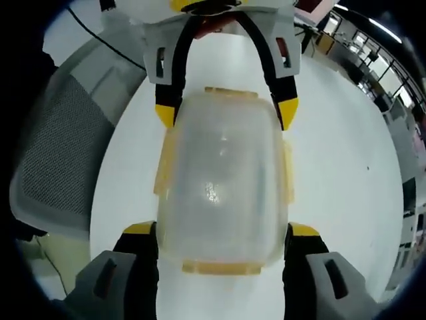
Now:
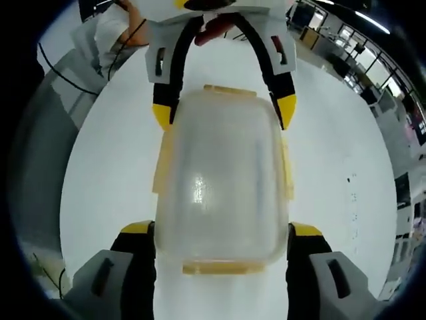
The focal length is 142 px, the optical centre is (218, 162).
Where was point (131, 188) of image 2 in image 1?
hidden
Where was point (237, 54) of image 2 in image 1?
hidden
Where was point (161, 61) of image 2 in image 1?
on the gripper
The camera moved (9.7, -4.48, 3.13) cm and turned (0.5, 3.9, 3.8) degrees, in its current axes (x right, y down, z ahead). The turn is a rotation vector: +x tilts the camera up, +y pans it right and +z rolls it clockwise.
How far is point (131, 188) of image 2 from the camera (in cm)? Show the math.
Match in image 1: hidden, so can't triangulate
Depth by eye ≈ 16.4 cm
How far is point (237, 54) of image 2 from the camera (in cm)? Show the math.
Match in image 1: hidden, so can't triangulate
Depth by eye ≈ 31.4 cm
